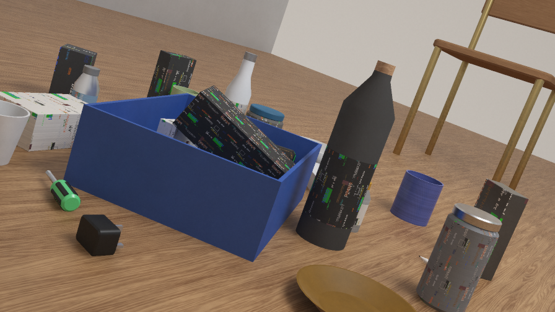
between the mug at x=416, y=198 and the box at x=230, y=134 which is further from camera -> the mug
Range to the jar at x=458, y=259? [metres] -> 0.82 m
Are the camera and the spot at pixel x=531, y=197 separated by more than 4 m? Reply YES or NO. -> NO
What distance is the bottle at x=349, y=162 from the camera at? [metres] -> 0.91 m
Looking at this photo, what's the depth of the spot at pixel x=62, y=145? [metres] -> 0.97 m
